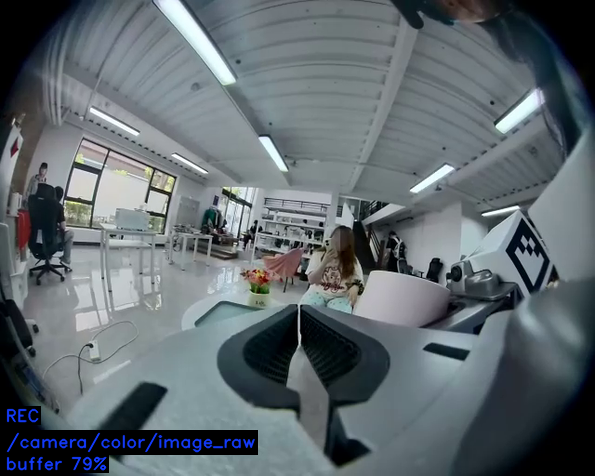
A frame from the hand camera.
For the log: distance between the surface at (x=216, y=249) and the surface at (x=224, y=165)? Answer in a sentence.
It comes to 2.70 meters.

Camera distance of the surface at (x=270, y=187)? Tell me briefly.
Close to 4.45 meters.

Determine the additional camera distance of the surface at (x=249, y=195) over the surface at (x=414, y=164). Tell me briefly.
Roughly 3.39 meters.

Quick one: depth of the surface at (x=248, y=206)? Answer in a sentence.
It's about 5.58 meters away.

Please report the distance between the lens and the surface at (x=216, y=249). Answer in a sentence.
I'd estimate 4.35 meters.

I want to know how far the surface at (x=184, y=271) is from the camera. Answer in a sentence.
The camera is 2.32 meters from the surface at (x=184, y=271).

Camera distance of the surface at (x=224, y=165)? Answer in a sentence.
It's 3.69 meters away.

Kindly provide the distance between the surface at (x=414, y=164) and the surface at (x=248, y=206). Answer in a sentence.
I'd say 5.54 meters.

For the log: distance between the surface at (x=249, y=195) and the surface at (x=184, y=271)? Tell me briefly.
Just about 4.02 meters.

